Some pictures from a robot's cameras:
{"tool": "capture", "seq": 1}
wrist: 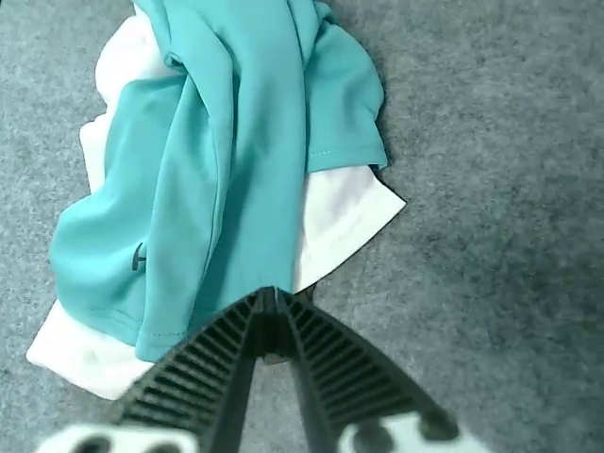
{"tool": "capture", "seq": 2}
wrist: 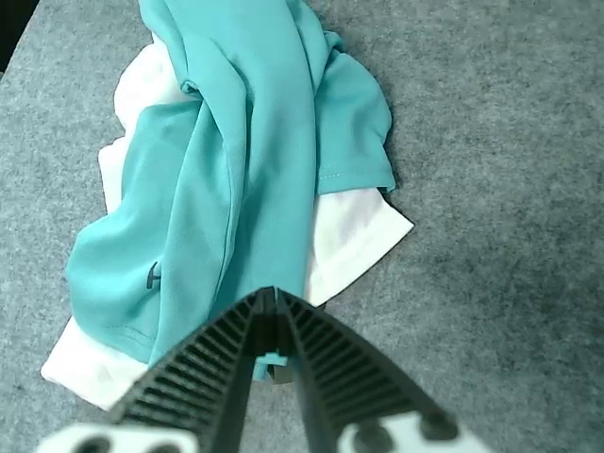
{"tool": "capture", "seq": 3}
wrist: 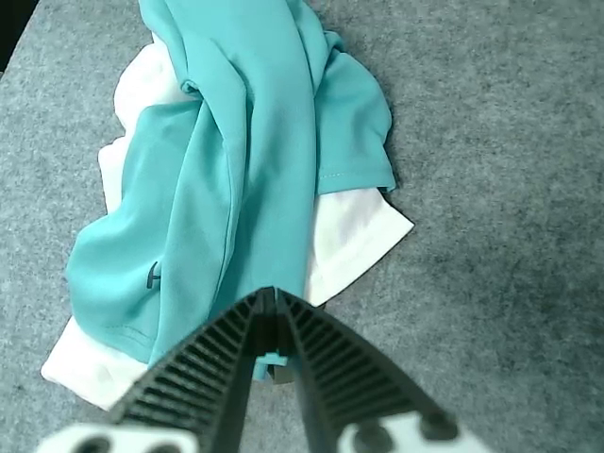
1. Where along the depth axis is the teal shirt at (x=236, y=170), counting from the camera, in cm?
22.6
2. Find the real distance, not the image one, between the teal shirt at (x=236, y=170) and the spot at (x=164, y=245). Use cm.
6.0
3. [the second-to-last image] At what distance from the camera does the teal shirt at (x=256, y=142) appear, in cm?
23.3
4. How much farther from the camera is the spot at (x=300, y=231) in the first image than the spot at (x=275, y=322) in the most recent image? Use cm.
12.6
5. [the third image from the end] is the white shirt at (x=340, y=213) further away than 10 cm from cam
yep
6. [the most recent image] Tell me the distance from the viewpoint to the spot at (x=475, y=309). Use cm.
24.2
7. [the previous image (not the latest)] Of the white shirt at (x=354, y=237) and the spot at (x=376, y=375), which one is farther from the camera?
white shirt at (x=354, y=237)
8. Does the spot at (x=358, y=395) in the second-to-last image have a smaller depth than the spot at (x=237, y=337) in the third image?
yep
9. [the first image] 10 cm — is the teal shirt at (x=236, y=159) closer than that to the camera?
nope
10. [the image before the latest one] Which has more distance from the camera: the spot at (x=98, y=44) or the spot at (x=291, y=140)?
spot at (x=98, y=44)
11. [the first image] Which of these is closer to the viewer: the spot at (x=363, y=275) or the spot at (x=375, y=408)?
spot at (x=375, y=408)
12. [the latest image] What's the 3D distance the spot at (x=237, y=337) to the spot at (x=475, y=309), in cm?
17.8
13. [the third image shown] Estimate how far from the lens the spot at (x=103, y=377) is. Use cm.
26.4
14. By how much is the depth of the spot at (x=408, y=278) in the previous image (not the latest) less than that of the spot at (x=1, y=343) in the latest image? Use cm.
6.4
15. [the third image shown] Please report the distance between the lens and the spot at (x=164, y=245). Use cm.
23.9
